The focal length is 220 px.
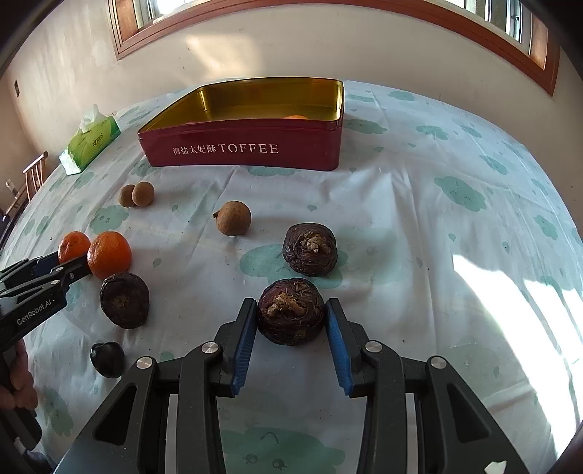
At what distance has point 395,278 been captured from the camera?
0.436ft

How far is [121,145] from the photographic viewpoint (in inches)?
11.87

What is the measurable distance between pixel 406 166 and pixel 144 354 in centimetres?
27.8

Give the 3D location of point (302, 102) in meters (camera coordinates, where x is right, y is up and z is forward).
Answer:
(0.019, 0.226, 0.297)

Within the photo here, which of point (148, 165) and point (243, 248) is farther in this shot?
point (148, 165)

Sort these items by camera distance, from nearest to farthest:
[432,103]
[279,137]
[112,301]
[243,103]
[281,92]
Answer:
[112,301], [279,137], [281,92], [243,103], [432,103]

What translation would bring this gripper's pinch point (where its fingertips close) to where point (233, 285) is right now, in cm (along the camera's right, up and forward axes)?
(-3.7, 1.2, 1.1)

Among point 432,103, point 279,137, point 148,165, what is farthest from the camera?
point 432,103

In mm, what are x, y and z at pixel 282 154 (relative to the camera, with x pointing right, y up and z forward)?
(-7, 86, 194)

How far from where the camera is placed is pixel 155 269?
0.485 ft

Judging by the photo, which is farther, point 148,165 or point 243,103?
point 243,103

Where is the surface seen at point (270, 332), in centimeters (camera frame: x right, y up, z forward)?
(-1.0, -4.3, 10.9)

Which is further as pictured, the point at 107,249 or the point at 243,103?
the point at 243,103

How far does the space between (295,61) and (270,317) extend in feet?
2.14

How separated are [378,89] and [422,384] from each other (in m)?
0.52

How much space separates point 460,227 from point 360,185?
0.10 meters

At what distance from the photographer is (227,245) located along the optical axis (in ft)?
0.52

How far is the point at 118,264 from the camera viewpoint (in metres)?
0.14

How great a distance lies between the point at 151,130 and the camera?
0.19m

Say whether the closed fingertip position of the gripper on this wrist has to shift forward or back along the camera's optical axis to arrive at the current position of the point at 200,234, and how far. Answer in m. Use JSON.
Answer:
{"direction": "forward", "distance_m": 0.035}

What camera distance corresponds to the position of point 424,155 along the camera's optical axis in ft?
0.70

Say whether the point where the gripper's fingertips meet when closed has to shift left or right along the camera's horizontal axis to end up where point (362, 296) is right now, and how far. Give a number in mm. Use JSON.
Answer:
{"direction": "right", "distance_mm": 43}

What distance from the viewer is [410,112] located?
300 mm

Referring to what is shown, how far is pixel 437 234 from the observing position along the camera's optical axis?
0.15 meters

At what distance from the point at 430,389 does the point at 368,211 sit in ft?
0.45

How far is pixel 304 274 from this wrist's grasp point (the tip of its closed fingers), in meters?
0.02

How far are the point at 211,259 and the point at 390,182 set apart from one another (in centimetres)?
16.5
